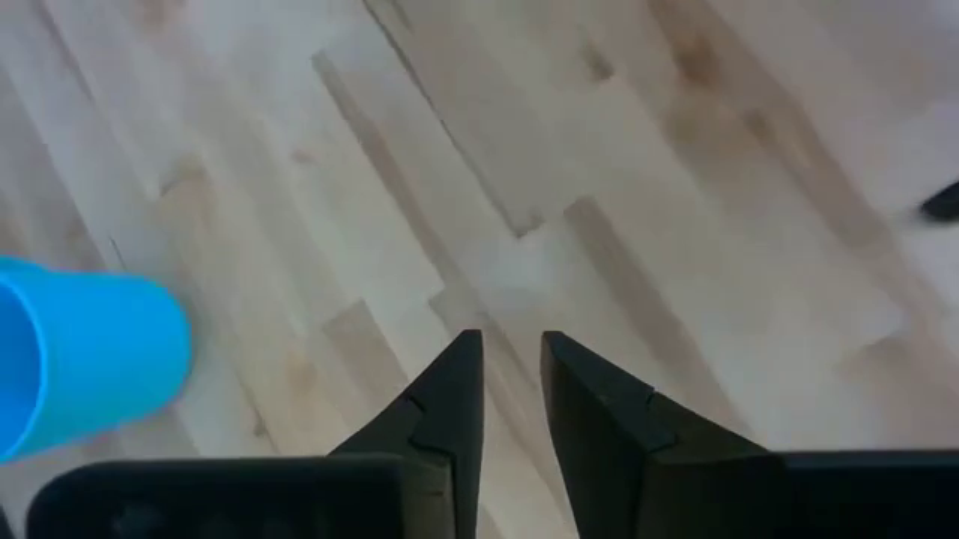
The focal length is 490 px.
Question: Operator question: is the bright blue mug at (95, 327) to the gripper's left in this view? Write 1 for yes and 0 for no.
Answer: 1

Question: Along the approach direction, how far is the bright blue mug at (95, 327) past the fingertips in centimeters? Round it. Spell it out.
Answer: Ten centimetres.

